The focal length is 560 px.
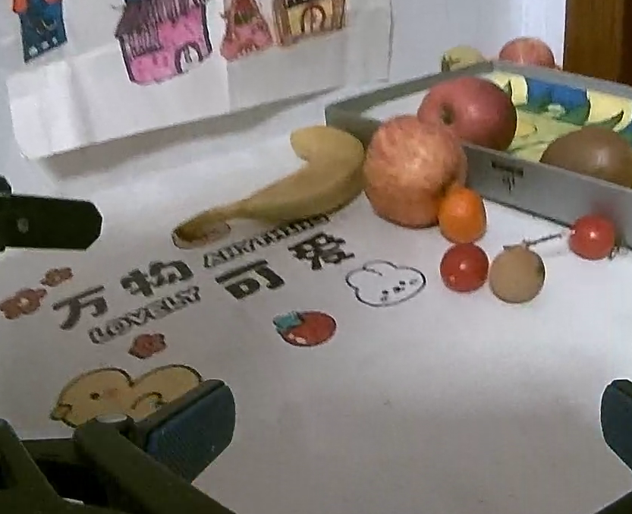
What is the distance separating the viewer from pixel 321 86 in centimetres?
52.9

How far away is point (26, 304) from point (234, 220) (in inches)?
5.86

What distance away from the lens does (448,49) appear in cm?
60.4

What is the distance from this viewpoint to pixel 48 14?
36.9cm

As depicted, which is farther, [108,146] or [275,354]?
[108,146]

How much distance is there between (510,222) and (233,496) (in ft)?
0.782

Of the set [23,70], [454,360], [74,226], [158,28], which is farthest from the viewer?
[158,28]

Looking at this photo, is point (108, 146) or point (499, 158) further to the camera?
point (108, 146)

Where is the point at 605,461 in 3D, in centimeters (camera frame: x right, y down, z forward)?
(10.4, 7.7, 18.1)

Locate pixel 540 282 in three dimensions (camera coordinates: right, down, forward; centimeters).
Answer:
(11.0, 1.3, 26.3)

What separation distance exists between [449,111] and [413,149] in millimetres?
81

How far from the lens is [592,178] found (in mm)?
293

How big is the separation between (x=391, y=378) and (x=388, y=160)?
0.135 m

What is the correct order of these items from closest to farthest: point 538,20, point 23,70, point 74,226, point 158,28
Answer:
1. point 74,226
2. point 23,70
3. point 158,28
4. point 538,20

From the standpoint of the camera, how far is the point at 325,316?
0.279m

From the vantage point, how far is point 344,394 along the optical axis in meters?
0.232

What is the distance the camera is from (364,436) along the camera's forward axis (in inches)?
8.30

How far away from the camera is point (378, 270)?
310mm

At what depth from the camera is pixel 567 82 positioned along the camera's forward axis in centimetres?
53.3

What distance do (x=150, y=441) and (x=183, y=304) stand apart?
0.209 meters

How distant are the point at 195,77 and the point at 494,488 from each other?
38.9cm

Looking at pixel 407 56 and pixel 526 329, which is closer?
pixel 526 329

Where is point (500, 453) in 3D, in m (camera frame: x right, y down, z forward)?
(0.066, 0.074, 0.194)
